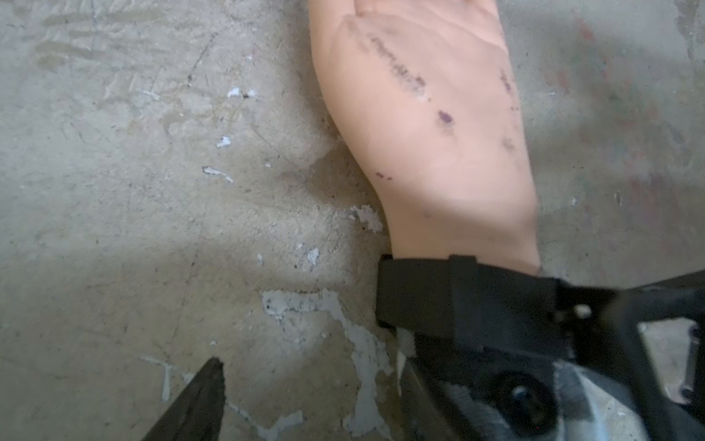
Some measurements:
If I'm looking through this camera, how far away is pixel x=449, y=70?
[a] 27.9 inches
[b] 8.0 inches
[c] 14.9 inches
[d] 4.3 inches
[d] 4.3 inches
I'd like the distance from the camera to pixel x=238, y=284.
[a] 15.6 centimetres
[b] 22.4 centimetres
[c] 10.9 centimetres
[c] 10.9 centimetres
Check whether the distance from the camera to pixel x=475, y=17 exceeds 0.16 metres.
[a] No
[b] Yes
[a] No
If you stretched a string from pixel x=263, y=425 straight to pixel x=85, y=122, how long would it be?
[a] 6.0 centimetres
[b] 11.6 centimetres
[b] 11.6 centimetres
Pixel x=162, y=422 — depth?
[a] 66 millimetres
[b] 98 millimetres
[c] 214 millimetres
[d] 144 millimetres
[a] 66 millimetres
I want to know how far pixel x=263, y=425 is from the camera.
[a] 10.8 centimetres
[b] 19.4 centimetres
[a] 10.8 centimetres
